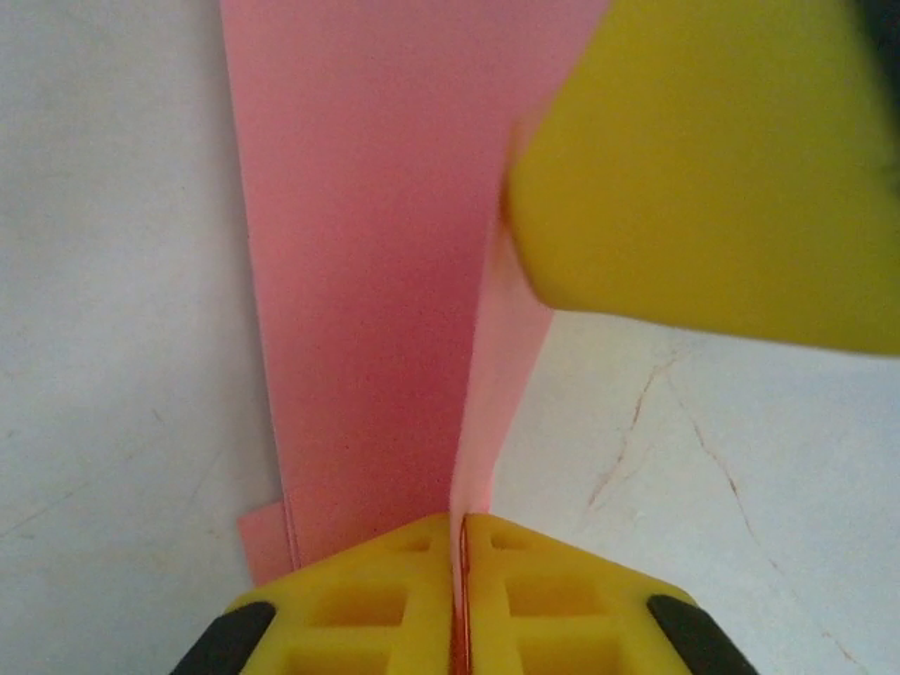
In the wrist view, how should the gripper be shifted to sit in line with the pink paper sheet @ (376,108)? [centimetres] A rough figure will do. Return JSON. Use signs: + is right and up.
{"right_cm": -2, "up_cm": 7}
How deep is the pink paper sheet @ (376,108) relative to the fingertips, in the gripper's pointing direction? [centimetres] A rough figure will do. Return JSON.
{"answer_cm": 4}
